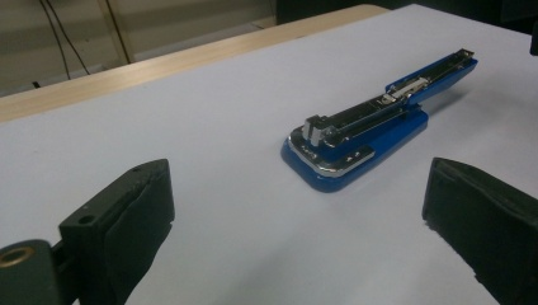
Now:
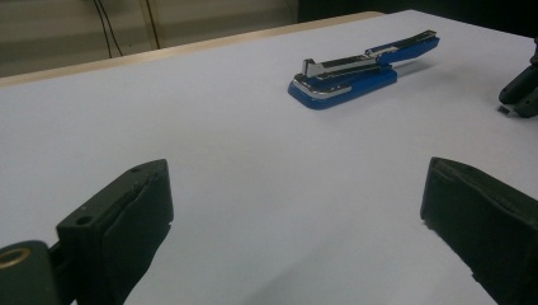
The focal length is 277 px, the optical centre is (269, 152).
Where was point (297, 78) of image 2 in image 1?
[295, 138]
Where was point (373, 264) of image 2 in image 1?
out of view
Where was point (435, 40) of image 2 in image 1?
[473, 63]
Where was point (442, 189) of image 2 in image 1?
on the gripper
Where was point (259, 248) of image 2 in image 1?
out of view
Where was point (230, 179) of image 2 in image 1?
out of view
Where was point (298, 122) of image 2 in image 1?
[302, 223]
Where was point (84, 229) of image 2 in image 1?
on the gripper
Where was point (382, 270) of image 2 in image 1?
out of view
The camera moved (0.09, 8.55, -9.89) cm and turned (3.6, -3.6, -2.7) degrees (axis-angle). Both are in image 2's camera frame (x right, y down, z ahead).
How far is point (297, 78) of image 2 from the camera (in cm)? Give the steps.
In image 1: (295, 138)
Lens distortion: small
With the camera's turn undone = (295, 138) rotated by (-3.6, 3.6, 2.7) degrees = (313, 157)
Parallax in y = 157 - 78 = 79 px
Pixels from centre = 157 - 152 = 5 px
Depth = (focal length * move down - pixels from centre * move ahead) / parallax = (277 * 8.55 - 5 * (-9.89)) / 79 = (2368.35 - (-49.45)) / 79 = 2417.8 / 79 = 30.6 cm
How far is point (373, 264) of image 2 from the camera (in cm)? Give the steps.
In image 1: out of view, so can't triangulate
Depth ~ 15.9 cm
